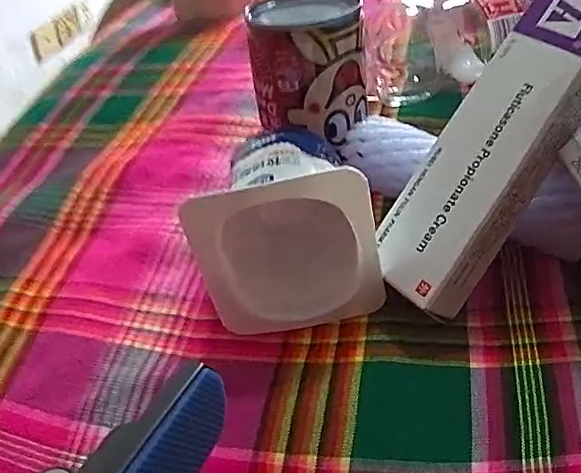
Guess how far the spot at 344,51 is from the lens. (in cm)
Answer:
21.3cm
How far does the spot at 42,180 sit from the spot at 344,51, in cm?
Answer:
19.9cm
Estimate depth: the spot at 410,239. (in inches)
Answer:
7.3in
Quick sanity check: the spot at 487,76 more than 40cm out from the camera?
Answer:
no
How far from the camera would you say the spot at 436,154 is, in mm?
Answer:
188mm
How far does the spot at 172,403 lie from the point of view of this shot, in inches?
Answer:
3.9in
